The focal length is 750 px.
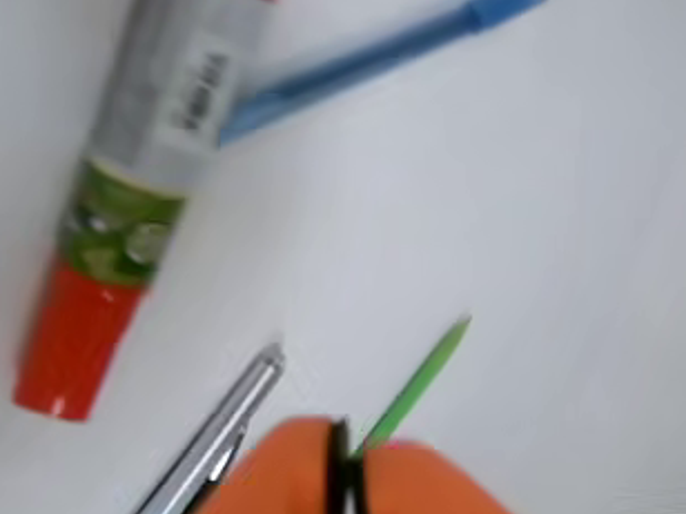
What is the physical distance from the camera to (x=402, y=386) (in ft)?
1.142

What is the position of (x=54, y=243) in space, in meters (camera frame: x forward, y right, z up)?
(0.164, -0.059, 0.003)

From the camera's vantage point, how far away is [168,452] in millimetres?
232

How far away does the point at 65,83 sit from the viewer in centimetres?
14.9

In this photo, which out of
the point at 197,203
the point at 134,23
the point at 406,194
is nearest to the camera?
the point at 134,23

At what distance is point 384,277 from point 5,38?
16.8cm

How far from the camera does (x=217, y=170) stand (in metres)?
0.189

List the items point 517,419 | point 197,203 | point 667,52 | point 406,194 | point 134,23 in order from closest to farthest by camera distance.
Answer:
1. point 134,23
2. point 197,203
3. point 406,194
4. point 667,52
5. point 517,419

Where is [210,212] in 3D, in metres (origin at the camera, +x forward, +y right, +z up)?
(0.194, -0.033, 0.011)

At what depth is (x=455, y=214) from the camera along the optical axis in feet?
0.987

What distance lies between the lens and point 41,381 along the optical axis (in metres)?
0.166

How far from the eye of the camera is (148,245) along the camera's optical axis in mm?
157

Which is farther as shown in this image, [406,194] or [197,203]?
[406,194]

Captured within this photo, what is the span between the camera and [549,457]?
0.681 metres

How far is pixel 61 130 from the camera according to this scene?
0.153 meters

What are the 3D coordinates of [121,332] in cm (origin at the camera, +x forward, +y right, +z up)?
(16.6, -4.6, -1.6)

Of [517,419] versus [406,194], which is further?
[517,419]

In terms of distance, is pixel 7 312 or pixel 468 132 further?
pixel 468 132

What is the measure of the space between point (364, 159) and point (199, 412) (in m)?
0.091

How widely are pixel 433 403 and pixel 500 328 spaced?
59 mm

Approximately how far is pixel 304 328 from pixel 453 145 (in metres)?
0.085

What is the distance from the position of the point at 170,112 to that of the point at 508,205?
22.0 centimetres

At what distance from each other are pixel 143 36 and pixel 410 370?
23.2cm
